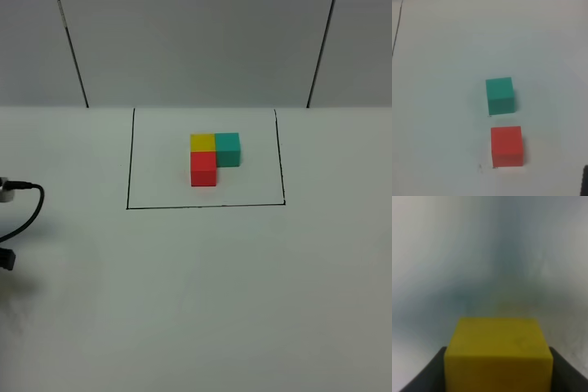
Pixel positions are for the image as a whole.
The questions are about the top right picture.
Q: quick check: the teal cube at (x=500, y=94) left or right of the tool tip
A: Right.
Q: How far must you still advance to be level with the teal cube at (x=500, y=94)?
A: 27.5 centimeters.
